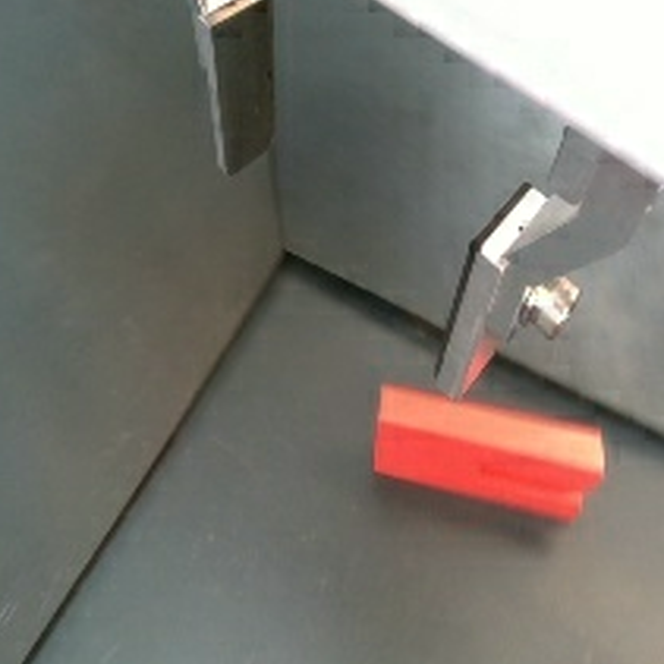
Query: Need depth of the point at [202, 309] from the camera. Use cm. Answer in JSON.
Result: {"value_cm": 28.5}
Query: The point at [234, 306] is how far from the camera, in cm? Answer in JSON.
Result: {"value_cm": 30.1}
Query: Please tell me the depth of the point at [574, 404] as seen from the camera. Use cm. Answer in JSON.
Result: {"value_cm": 28.3}
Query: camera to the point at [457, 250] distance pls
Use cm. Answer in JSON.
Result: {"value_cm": 29.4}
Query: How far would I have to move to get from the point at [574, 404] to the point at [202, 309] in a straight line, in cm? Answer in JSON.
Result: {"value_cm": 21.6}
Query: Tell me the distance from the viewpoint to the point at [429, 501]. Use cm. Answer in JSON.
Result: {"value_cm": 25.5}
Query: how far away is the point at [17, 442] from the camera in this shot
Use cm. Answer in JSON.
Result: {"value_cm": 21.5}
